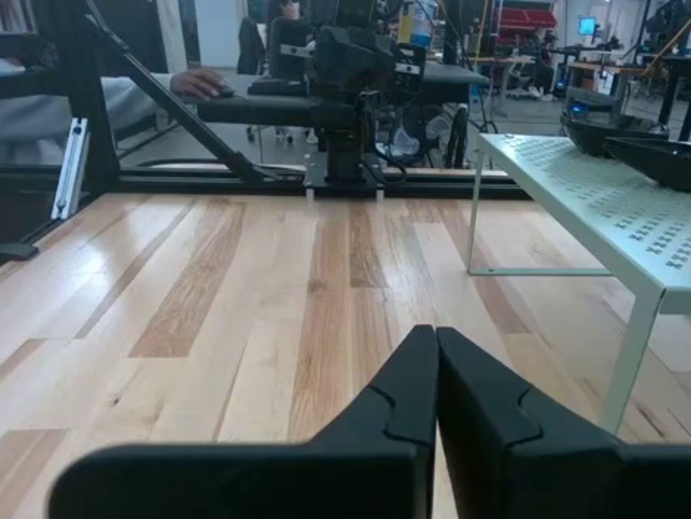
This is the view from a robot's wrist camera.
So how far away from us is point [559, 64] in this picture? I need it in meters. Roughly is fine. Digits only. 3.34
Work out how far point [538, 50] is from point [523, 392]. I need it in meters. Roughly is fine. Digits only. 3.71
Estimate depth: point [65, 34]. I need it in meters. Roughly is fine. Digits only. 0.68
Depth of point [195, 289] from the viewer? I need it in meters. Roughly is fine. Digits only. 0.49
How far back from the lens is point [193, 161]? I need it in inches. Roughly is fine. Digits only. 34
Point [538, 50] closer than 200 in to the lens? yep
